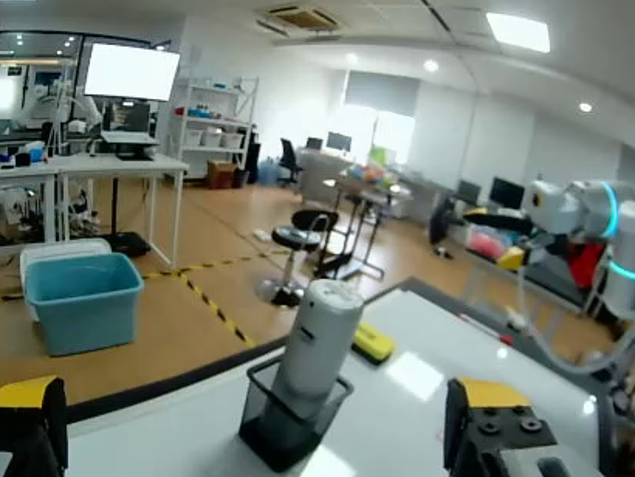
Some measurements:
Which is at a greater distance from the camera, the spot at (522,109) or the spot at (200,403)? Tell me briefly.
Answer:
The spot at (522,109) is deeper.
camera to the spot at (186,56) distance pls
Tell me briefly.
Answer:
3.97 meters, roughly.
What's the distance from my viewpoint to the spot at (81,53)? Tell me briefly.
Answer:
The camera is 3.62 meters from the spot at (81,53).
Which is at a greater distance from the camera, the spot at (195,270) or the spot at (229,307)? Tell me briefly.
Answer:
Probably the spot at (195,270).
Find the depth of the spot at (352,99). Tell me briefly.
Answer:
Around 5.21 meters.
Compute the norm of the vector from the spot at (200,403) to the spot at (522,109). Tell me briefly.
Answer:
Somewhere around 5.03 meters.
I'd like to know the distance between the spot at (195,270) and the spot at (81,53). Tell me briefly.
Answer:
Around 4.55 meters.
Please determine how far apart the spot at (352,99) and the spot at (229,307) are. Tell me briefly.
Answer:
Around 4.46 meters.
